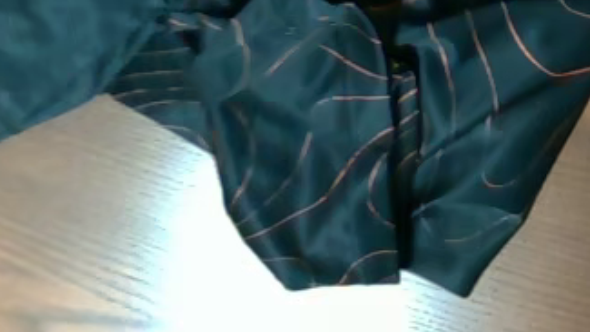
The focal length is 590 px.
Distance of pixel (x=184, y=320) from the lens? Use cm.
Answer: approx. 35.7 centimeters
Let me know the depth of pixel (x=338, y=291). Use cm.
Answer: approx. 32.4 centimeters
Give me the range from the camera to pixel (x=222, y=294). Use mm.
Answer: approx. 344 millimeters
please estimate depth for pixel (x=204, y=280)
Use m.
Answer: approx. 0.344 meters
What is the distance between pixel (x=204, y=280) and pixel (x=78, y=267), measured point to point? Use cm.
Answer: approx. 8.4 centimeters
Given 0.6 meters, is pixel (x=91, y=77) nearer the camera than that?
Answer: yes
